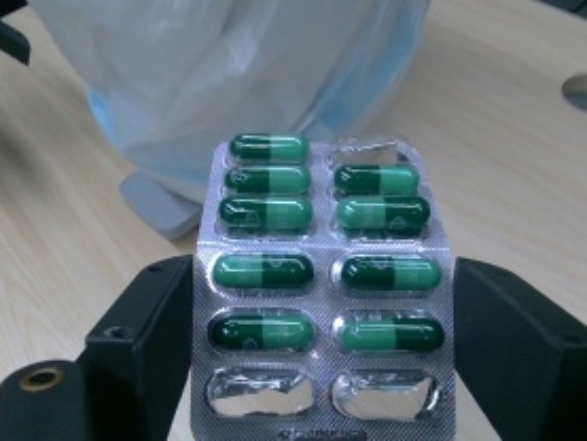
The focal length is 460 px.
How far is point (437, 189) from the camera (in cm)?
33.8
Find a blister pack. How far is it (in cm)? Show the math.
Pixel: (325, 365)
Edge pixels: (195, 291), (449, 296)
Apparent size = √((449 - 195)² + (296 - 291)²) = 254 px
Physical size ≈ 4.8 cm
Distance from the camera = focal length · physical size / apparent size = 460 · 4.8 / 254 = 8.7 cm
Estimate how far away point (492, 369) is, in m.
0.078
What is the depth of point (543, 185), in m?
0.329
